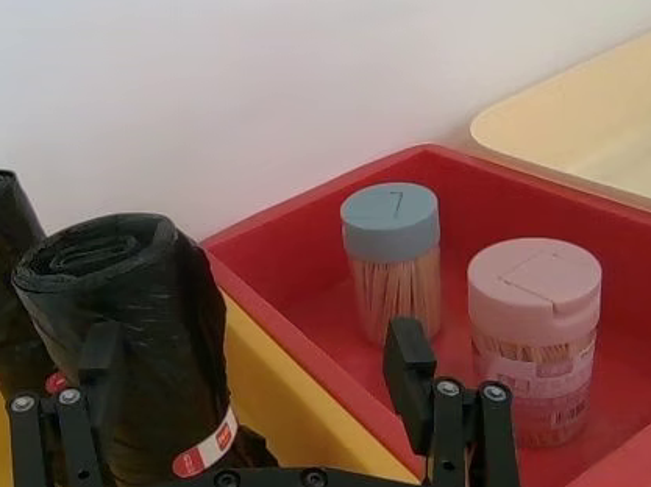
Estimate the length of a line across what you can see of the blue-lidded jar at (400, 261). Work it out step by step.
Physical span ≈ 4.4 cm
Endpoints: (351, 265), (439, 258)
Span in the image = √((439 - 351)² + (265 - 258)²) = 88 px
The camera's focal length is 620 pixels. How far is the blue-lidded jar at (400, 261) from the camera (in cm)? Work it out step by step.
Distance = focal length × physical span / span in the image = 620 × 4.4 / 88 = 31.0 cm
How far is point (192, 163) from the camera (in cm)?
34.2
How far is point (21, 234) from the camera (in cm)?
23.9
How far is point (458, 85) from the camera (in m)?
0.411
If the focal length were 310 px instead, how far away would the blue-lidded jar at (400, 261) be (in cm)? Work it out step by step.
Distance = focal length × physical span / span in the image = 310 × 4.4 / 88 = 15.5 cm
